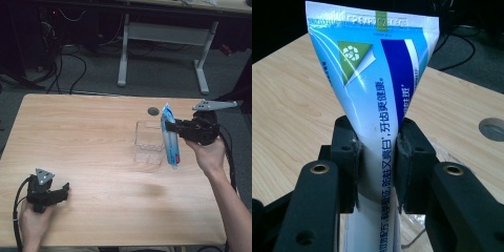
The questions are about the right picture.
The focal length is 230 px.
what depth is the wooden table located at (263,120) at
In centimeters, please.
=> About 42.6 cm from the camera.
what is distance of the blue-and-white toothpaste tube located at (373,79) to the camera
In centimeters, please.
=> It's 8.6 cm away.
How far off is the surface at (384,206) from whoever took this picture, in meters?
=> I'd say 0.094 m.
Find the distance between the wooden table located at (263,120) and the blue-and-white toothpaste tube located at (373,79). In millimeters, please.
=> My estimate is 407 mm.
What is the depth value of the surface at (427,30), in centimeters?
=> 9.5 cm, roughly.
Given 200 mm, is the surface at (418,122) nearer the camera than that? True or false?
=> false
